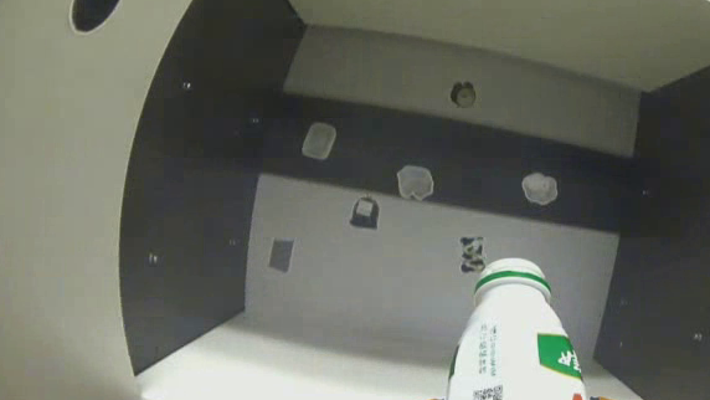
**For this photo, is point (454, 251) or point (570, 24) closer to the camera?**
point (570, 24)

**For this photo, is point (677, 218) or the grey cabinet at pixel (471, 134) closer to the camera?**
point (677, 218)

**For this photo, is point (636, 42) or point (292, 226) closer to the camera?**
point (636, 42)

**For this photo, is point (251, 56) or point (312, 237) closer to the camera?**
point (251, 56)

